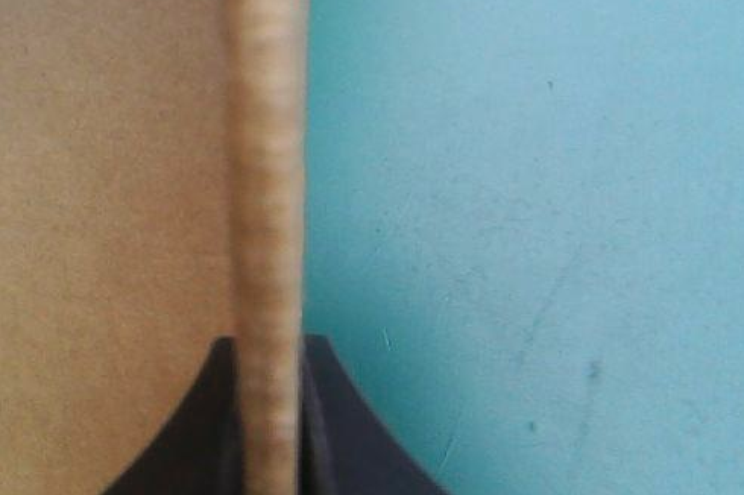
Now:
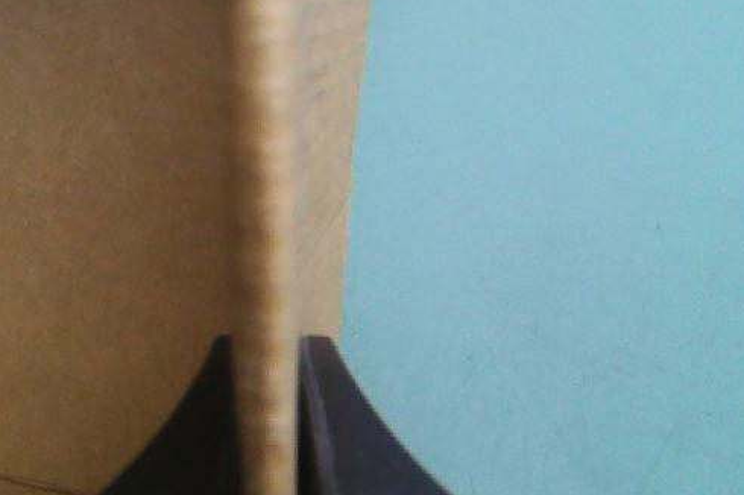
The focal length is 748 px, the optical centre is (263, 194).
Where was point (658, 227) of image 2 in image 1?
[549, 84]
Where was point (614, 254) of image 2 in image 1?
[507, 117]
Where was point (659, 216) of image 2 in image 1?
[550, 74]
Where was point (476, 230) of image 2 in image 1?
[379, 120]
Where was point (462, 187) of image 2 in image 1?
[365, 85]
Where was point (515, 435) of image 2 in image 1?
[420, 291]
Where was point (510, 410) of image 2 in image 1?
[415, 271]
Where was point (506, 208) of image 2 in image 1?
[405, 96]
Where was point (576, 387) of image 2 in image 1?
[474, 242]
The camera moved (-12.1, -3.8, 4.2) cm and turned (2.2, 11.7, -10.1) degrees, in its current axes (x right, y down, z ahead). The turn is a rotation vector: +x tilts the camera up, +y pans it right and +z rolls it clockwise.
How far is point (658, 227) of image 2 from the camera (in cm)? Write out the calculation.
Same point in image 1: (549, 84)
Lens distortion: small
Without the rotation = (549, 84) rotated by (-2.2, -11.7, 10.1) degrees = (396, 154)
Shift in x = 396 − 658 = -262 px
Pixels from centre = 396 − 263 = 133 px
Depth = (focal length × move right − pixels from centre × move ahead) ÷ shift = (748 × (-12.1) − 133 × 4.2) ÷ (-262) = (-9050.8 − 558.6) ÷ (-262) = -9609.4 ÷ (-262) = 36.7 cm
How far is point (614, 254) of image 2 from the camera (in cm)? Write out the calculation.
Same point in image 1: (507, 117)
Lens distortion: small
Without the rotation = (507, 117) rotated by (-2.2, -11.7, 10.1) degrees = (353, 177)
Shift in x = 353 − 614 = -261 px
Pixels from centre = 353 − 263 = 90 px
Depth = (focal length × move right − pixels from centre × move ahead) ÷ shift = (748 × (-12.1) − 90 × 4.2) ÷ (-261) = (-9050.8 − 378) ÷ (-261) = -9428.8 ÷ (-261) = 36.1 cm
